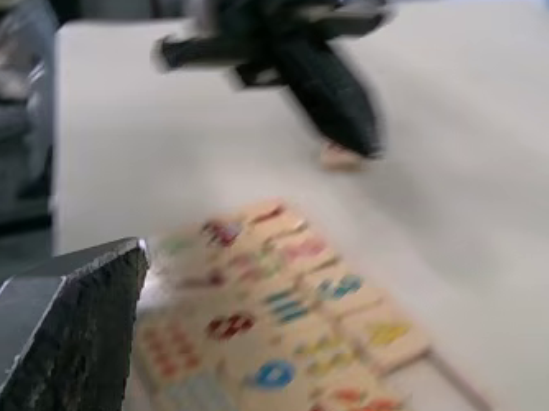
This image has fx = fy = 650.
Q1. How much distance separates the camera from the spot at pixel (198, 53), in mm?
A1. 309

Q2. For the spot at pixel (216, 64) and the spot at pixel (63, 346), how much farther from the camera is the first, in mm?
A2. 248

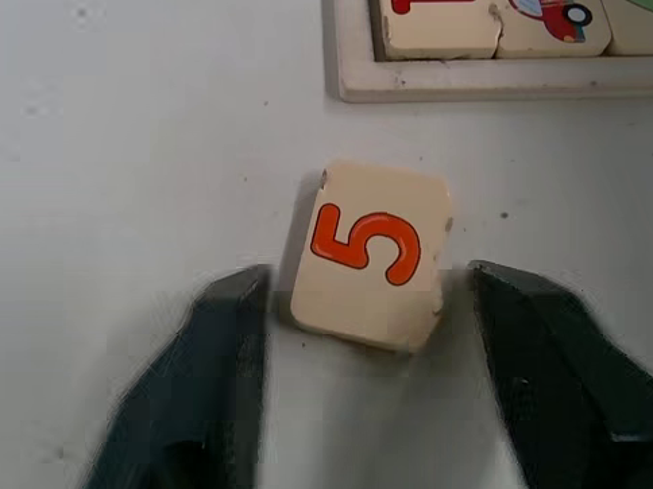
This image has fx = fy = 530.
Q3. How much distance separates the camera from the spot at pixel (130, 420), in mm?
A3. 62

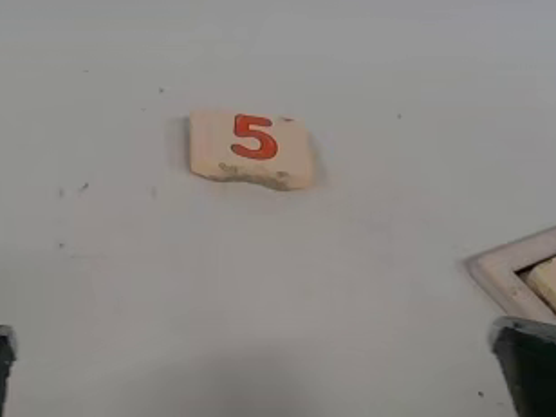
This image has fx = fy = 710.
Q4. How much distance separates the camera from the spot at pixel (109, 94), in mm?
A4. 216

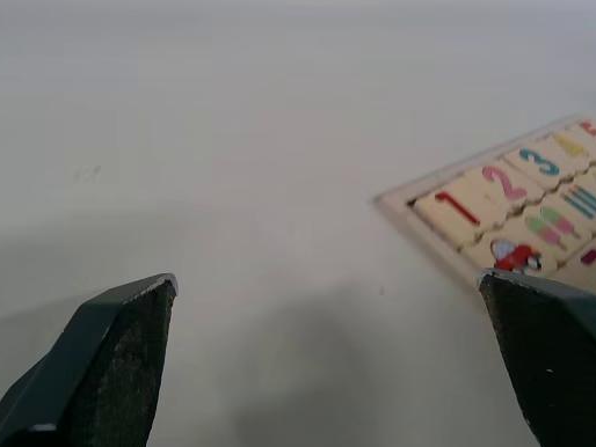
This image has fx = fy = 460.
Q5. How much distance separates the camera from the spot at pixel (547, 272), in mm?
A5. 178

